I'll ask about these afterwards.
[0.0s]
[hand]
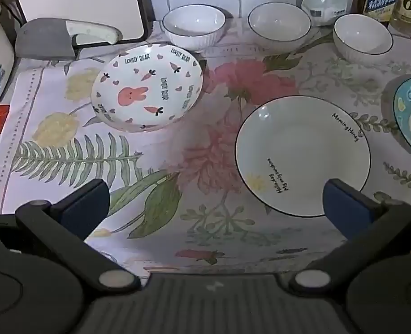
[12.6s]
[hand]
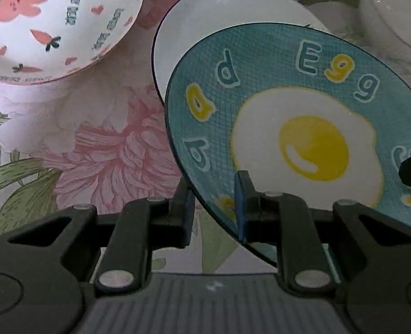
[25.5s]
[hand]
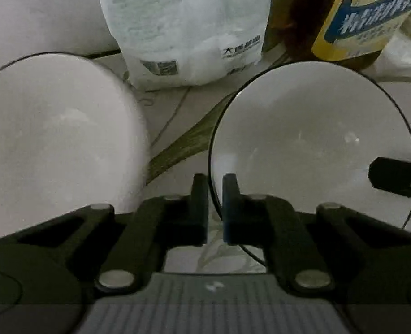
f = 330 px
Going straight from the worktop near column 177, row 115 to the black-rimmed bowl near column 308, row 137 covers 9.3 cm.
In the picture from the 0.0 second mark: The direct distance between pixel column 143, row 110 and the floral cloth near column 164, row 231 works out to 21.8 cm.
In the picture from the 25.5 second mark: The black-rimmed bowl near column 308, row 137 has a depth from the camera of 20.2 cm.
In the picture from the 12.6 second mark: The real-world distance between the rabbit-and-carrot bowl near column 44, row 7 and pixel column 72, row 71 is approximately 10.0 cm.
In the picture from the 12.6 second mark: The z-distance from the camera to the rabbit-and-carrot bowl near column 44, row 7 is 27.9 cm.
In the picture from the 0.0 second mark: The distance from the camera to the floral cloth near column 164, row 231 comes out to 47.6 cm.
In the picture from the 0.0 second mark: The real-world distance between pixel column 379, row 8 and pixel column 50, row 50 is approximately 71.5 cm.
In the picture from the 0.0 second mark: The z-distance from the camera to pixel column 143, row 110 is 56.9 cm.
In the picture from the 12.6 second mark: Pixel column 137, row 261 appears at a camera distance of 7.2 cm.
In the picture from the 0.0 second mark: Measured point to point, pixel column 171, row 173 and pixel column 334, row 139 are 26.4 cm apart.
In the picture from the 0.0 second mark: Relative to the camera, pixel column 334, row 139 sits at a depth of 50.6 cm.
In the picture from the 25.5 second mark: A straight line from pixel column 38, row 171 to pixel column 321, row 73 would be 19.0 cm long.
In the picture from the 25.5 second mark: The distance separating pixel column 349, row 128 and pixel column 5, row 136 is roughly 22.1 cm.
